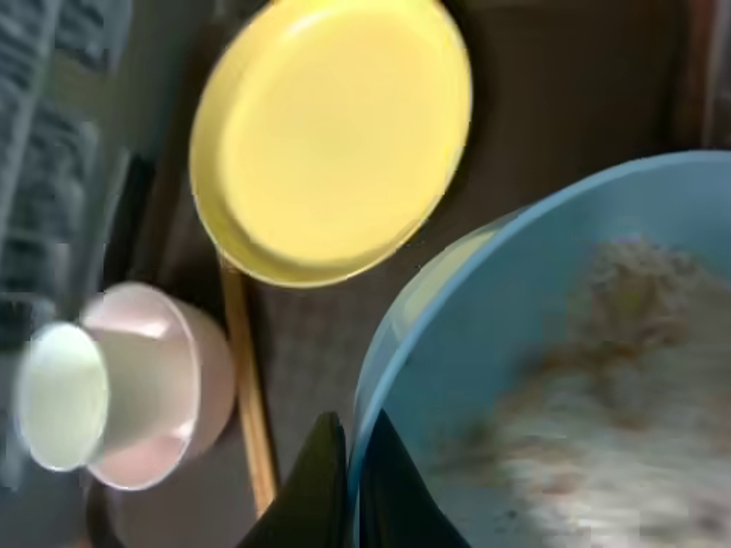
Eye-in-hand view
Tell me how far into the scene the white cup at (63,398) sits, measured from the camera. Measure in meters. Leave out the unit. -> 0.251
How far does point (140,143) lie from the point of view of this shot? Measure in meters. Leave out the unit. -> 0.342
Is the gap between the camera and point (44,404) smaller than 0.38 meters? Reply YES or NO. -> YES
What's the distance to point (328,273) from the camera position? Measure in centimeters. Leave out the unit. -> 27.8
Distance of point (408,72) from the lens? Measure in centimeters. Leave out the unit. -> 27.1
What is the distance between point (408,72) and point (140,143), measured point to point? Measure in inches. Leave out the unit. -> 7.7
